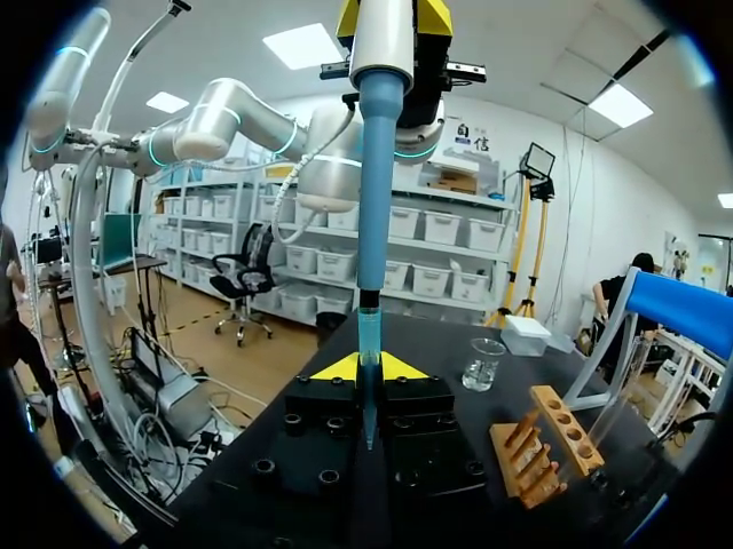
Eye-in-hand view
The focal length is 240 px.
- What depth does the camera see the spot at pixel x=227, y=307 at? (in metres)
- 2.30 metres.
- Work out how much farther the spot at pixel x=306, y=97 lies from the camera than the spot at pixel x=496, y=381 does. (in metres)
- 2.01 metres.
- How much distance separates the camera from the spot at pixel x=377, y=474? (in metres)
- 0.19 metres.
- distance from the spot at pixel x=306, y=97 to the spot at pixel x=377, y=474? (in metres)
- 3.32 metres.
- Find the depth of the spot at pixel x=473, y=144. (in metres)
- 2.07 metres.
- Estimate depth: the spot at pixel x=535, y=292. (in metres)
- 2.08 metres.
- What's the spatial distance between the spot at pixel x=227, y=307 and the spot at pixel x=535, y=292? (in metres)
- 3.30 metres.
